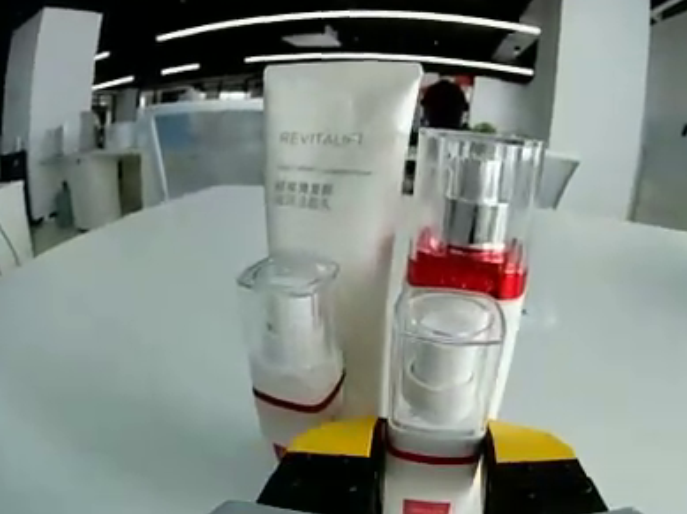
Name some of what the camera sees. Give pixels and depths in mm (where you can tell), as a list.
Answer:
- small white pump bottle (442, 382): 85 mm
- white tube (339, 186): 119 mm
- small clear-capped bottle (290, 355)
- taller red-collared pump bottle (472, 239): 102 mm
- white table (87, 461)

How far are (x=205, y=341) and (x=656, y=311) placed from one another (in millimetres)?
462

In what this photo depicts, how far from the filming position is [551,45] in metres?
2.063

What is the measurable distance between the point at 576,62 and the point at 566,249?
7.365 ft

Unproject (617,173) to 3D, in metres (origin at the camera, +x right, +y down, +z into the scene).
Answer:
(1.912, -0.605, 2.093)

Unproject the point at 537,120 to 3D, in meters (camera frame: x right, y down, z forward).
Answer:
(1.388, -1.019, 2.353)

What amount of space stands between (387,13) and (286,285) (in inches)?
204.01

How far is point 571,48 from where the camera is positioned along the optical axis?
1892 millimetres

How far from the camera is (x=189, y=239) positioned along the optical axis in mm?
538

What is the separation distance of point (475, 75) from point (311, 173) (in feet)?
20.060

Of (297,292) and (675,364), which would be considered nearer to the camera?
(297,292)

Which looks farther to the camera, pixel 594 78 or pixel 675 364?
pixel 594 78

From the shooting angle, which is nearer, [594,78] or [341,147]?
[341,147]

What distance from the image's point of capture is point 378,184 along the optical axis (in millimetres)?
116

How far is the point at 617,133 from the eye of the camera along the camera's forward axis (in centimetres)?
199.3

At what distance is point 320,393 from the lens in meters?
0.112

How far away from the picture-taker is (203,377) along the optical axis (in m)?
0.245

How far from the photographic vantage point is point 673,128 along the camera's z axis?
2.044m
